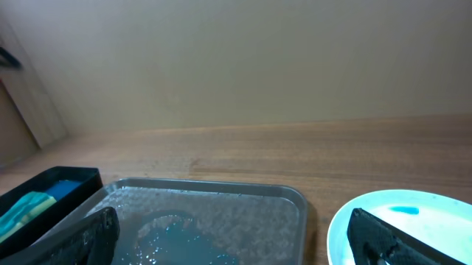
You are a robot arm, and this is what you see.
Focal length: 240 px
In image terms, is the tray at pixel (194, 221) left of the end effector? Yes
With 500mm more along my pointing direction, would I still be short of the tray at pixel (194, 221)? No
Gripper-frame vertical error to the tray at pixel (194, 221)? 205mm down
